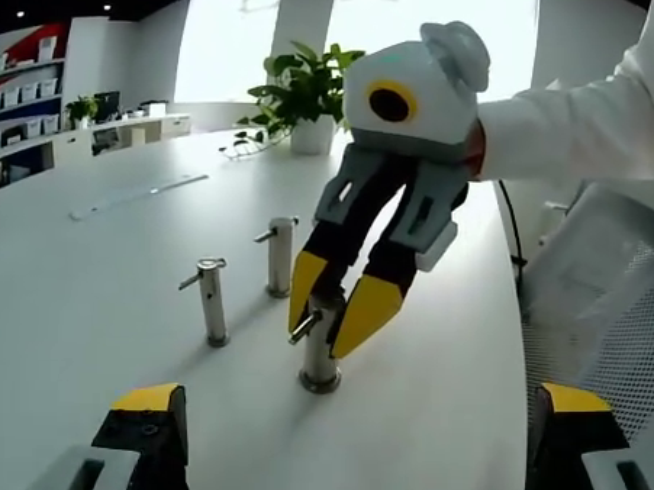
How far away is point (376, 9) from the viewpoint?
208.7 cm

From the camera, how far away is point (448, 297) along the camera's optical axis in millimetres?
285

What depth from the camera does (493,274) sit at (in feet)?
1.110

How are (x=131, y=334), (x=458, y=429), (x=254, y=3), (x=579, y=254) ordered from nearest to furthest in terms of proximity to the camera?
(x=458, y=429) → (x=131, y=334) → (x=579, y=254) → (x=254, y=3)

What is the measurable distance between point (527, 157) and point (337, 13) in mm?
2927

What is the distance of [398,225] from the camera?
0.549 ft

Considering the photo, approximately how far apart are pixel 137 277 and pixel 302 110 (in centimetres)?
68.6

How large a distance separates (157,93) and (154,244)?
188.80 inches

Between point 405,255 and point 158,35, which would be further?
point 158,35

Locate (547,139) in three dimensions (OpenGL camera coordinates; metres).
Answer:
(0.173, 0.087, -0.188)

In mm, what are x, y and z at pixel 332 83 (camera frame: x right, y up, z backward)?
(9, 481, -822)

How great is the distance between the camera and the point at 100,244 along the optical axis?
30.2 centimetres

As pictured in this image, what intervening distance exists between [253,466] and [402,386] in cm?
11.0

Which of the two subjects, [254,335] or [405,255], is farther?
[254,335]

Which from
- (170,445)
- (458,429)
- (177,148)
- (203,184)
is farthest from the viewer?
(177,148)

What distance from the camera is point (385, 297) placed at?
6.03 inches

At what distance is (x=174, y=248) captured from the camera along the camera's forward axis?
0.315 metres

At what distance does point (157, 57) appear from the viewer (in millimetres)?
3546

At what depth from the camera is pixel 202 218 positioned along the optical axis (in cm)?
39.8

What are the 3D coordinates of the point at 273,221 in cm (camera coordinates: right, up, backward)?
(-4.3, 1.9, -24.0)

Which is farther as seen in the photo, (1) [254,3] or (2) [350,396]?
(1) [254,3]

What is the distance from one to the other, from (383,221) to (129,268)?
0.354 metres

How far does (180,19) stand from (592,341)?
5070mm
